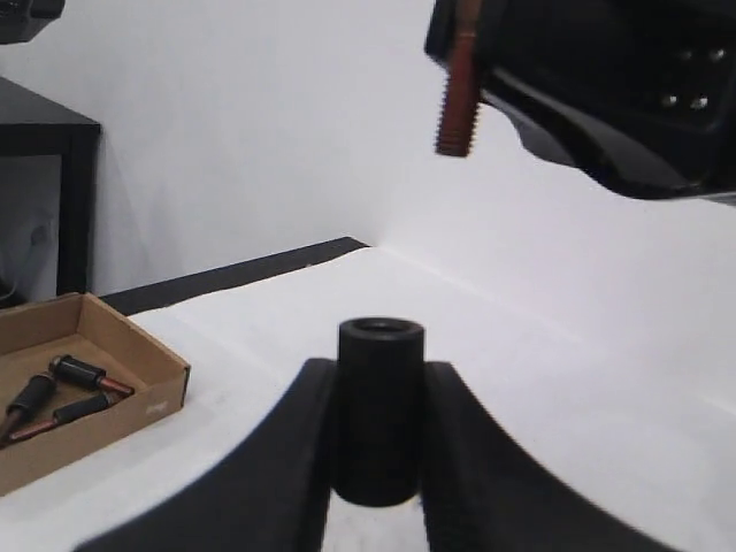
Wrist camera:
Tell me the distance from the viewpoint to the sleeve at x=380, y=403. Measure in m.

Estimated at 0.105 meters.

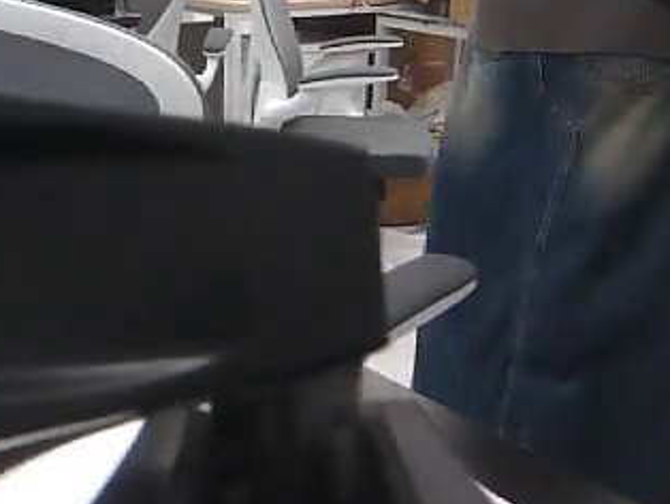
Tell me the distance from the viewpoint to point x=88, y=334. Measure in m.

Estimated at 0.100 meters.

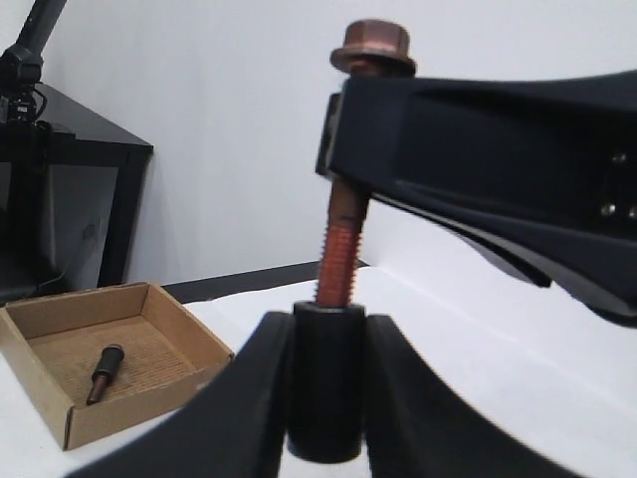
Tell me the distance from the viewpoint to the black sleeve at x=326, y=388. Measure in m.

Estimated at 0.106 meters.

